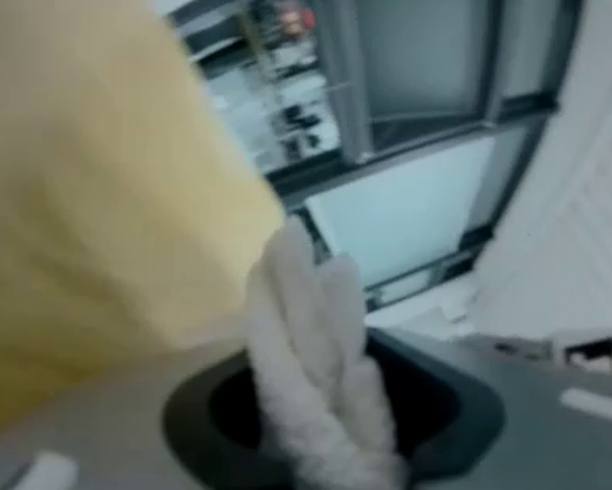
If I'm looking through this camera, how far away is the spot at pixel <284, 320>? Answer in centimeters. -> It's 9.1 cm away.
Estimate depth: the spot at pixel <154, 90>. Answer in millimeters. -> Estimated at 225 mm.
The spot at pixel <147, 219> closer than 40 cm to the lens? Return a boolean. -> true
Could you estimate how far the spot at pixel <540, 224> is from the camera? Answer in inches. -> Approximately 57.4 in.
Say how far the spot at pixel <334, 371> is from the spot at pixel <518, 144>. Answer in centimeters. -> I get 210.1 cm.
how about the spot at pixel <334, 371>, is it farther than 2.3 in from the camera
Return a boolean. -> true
